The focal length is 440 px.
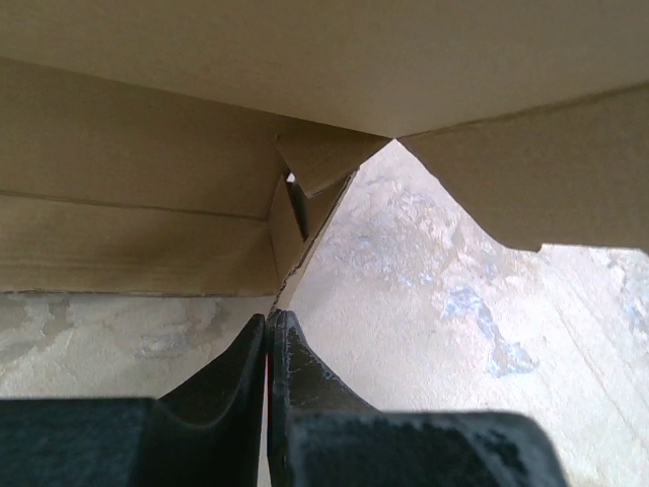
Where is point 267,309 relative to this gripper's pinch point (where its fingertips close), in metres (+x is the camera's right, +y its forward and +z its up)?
(-0.011, 0.061, -0.007)

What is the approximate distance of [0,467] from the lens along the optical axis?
3.0cm

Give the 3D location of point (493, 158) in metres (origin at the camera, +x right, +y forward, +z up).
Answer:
(0.043, 0.114, 0.022)

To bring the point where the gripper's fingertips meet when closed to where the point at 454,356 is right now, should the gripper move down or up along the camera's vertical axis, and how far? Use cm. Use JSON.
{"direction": "down", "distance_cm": 3.3}

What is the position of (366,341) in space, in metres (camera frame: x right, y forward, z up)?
(0.020, 0.216, -0.048)

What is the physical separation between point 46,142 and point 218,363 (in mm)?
108

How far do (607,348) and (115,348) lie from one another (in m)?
0.268

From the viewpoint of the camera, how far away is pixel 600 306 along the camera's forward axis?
0.936ft

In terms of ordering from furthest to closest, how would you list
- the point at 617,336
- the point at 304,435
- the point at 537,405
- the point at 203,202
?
the point at 617,336, the point at 537,405, the point at 203,202, the point at 304,435

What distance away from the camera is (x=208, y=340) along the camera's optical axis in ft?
0.626

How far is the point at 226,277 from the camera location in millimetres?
200

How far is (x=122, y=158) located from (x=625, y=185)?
0.509 ft

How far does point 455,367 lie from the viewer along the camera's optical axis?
0.223 metres

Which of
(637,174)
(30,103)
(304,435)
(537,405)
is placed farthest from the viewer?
(537,405)

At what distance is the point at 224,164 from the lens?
0.176 meters

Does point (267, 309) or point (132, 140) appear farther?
point (267, 309)

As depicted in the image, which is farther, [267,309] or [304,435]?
[267,309]

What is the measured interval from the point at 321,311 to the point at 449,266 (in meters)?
0.091

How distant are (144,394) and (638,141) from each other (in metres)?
0.174

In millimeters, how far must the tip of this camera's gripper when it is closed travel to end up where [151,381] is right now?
67

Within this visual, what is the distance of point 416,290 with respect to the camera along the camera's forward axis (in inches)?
9.69

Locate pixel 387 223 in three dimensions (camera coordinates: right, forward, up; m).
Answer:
(0.038, 0.271, 0.012)

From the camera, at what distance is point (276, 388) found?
3.51 inches

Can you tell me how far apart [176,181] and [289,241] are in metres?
0.053

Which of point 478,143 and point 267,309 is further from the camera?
point 267,309

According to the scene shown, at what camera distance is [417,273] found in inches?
10.00

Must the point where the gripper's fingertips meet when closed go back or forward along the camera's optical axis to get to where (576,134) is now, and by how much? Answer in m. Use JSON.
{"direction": "back", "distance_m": 0.051}
